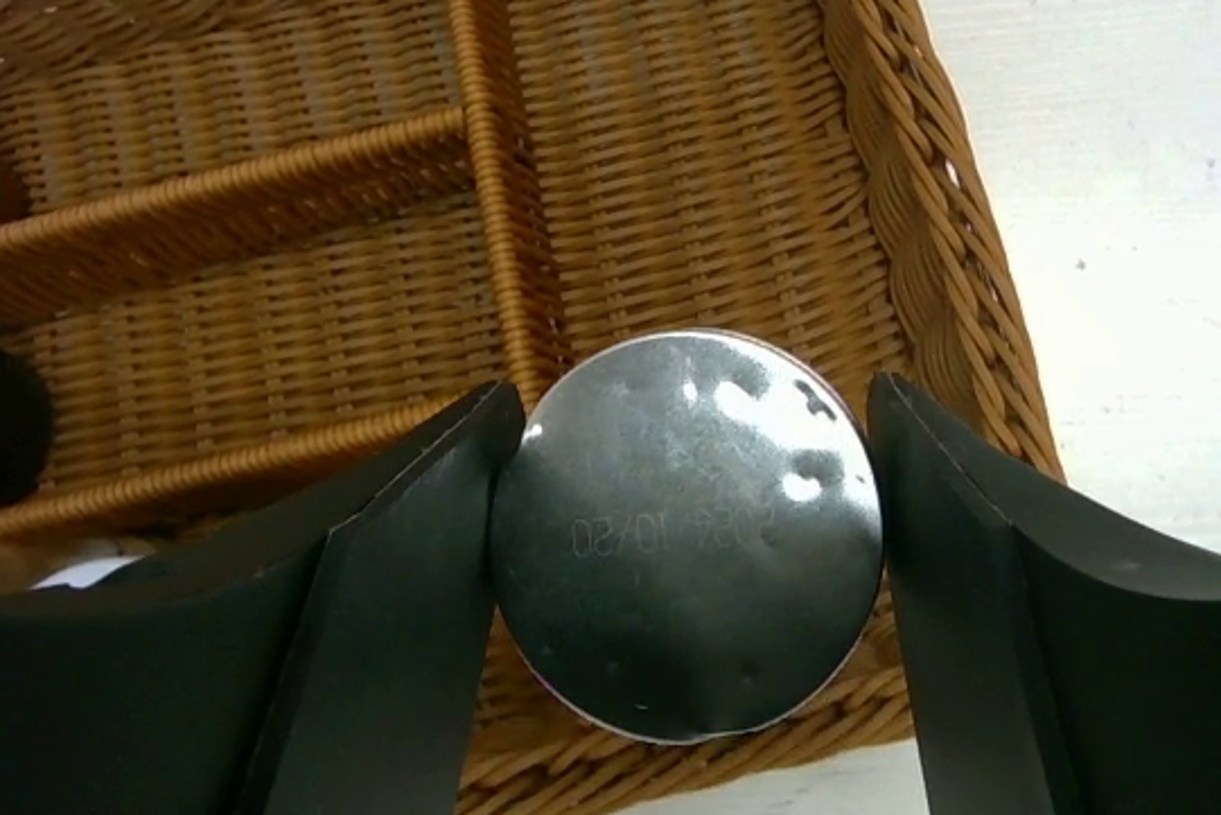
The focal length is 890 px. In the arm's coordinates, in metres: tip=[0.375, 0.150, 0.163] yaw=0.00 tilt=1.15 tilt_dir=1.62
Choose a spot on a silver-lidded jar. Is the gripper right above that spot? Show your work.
Silver-lidded jar: pixel (687, 581)
Going straight down, the gripper lands at: (694, 398)
Gap right in the image ≈ 0.003 m
Gap up in the image ≈ -0.028 m
Image right, in the arm's axes = (cos(yaw), sin(yaw)) = (cos(0.00), sin(0.00)) = (1.000, 0.000)
Image up, in the arm's axes = (-sin(yaw), cos(yaw)) = (0.000, 1.000)
Move = gap right × image right + gap up × image up = 0.003 × (1.000, 0.000) + (-0.028) × (0.000, 1.000) = (0.003, -0.028) m
Goal = tip + move = (0.375, 0.150) + (0.003, -0.028) = (0.378, 0.122) m
Distance to move = √(0.003² + (-0.028)²) = 0.028 m
Lined up (within 0.02 m)? 0.028 ≥ 0.02, so no
